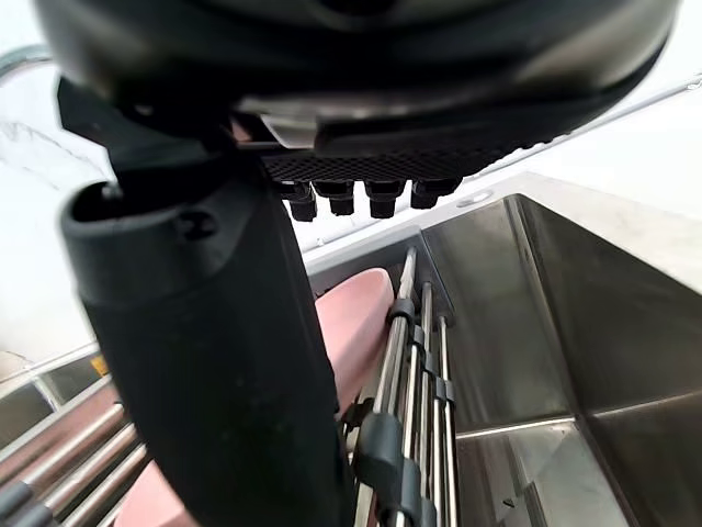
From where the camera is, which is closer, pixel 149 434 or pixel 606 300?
pixel 149 434

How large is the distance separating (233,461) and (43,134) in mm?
617

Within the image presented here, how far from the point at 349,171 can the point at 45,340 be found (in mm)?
775

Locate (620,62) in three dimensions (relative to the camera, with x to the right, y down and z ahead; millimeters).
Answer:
(40, -32, 50)

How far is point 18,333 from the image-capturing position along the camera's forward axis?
604mm

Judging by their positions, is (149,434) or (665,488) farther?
(665,488)

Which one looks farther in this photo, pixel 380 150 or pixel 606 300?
pixel 606 300

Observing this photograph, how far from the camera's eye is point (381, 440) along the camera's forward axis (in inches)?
3.83

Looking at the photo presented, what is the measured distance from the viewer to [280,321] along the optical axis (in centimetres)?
5.8

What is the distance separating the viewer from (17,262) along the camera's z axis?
1.800 ft

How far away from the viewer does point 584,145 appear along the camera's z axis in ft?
1.08

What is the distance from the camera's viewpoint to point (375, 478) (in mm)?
90

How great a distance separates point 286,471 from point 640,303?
0.446ft

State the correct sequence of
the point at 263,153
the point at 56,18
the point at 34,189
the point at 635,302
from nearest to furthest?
the point at 56,18
the point at 263,153
the point at 635,302
the point at 34,189

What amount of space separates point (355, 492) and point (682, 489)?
17.5 centimetres

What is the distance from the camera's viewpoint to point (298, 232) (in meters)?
0.45

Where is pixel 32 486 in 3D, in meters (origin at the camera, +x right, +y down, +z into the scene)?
(-0.172, 0.115, 0.172)

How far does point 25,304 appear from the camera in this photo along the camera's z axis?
0.57 metres

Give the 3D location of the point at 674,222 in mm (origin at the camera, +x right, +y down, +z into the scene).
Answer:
(115, -17, 120)

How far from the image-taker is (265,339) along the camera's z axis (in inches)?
2.16

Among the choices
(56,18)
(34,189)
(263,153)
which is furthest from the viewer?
(34,189)

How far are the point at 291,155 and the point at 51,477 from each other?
0.23 meters

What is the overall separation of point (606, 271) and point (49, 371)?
0.65 m
